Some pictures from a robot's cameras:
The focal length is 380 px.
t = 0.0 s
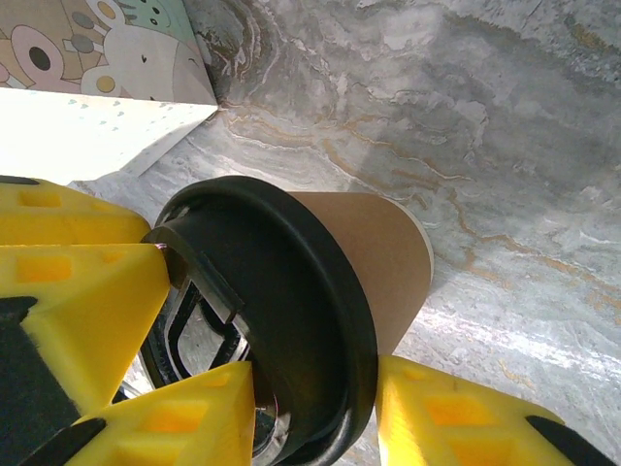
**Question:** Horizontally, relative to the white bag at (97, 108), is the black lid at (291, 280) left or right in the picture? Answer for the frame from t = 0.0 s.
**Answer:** right

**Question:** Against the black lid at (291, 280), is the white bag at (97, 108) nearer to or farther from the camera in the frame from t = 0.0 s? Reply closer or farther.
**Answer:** farther

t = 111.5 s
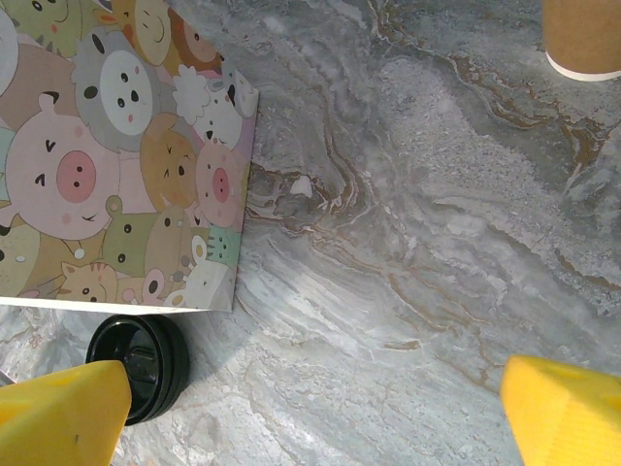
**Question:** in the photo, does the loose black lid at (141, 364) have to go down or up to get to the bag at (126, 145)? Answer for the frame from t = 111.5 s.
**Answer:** up

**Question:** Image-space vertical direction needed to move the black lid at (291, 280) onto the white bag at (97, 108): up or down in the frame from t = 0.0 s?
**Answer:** up

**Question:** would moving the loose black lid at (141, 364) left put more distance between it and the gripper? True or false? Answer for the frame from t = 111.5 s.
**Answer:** True

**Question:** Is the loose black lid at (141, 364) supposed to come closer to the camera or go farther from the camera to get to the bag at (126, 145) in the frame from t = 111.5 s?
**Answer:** closer

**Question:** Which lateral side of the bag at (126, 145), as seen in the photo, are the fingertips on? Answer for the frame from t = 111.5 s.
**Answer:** right

